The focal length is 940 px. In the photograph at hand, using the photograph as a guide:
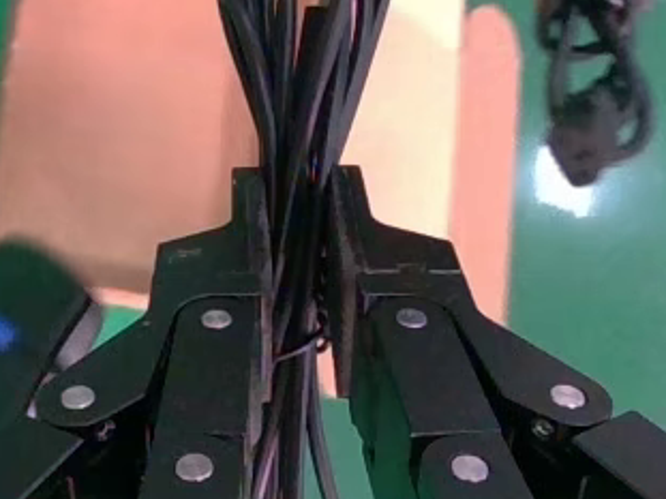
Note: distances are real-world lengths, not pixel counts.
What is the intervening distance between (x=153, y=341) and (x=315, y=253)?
0.144ft

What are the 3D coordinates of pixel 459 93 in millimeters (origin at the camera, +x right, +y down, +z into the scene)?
(94, -120, 719)

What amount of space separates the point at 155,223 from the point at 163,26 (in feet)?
0.412

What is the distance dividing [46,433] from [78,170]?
1.526 feet

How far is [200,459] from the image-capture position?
0.090 metres

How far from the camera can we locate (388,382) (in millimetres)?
107

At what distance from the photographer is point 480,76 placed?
0.733 m

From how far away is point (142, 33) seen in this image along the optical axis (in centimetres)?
56.9

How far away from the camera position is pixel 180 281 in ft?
0.399

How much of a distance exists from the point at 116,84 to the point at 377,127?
198 millimetres

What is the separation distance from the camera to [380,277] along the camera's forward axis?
123 mm

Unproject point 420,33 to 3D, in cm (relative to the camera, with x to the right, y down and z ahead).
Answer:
(6.4, -16.2, 69.7)

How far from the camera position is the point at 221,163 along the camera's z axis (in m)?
0.595

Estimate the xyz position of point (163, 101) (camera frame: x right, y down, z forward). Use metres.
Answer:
(-0.107, -0.093, 0.574)

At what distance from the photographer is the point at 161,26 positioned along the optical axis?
1.892ft

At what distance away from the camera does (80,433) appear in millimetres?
96
